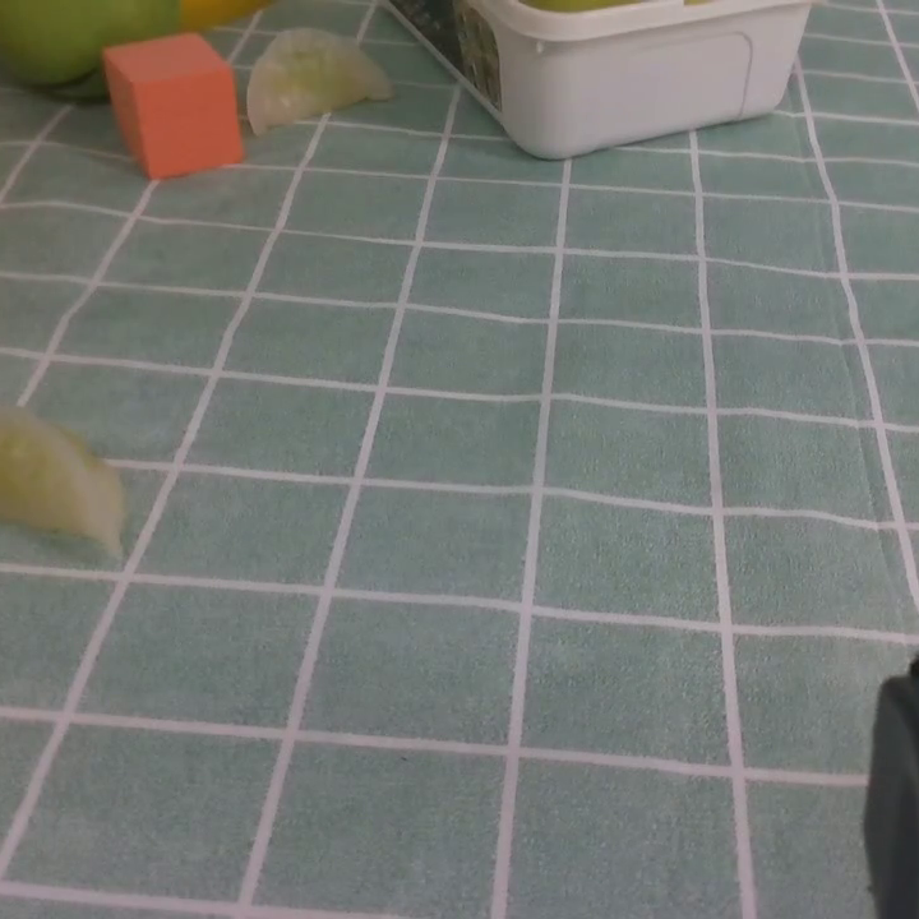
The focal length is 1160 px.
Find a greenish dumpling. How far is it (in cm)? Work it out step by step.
Location: (8, 474)
Edges: (3, 523), (25, 409)
Span in pixels = sqrt((25 - 3)^2 + (523 - 409)^2) = 116 px
True span: about 3.0 cm
Depth = focal length * true span / span in pixels = 1160 * 3.0 / 116 = 30.0 cm
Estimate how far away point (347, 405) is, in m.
0.337
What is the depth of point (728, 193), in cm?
43.5
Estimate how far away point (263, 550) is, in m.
0.294
